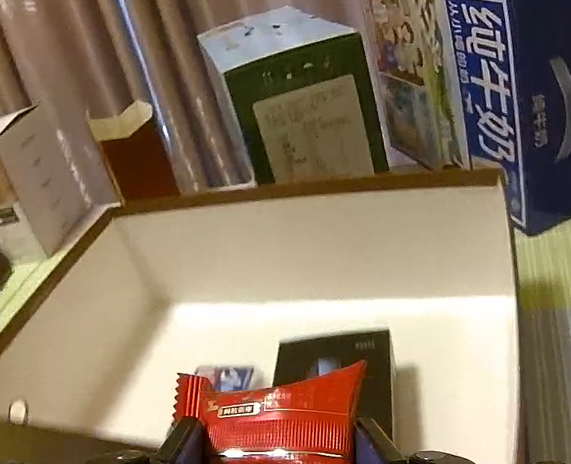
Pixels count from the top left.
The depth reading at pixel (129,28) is one hundred forty-four centimetres.
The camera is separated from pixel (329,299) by forty-eight centimetres.
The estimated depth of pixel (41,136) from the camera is seventy-two centimetres.
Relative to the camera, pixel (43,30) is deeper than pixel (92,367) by one hundred two centimetres.
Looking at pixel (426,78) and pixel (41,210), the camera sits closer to pixel (426,78).
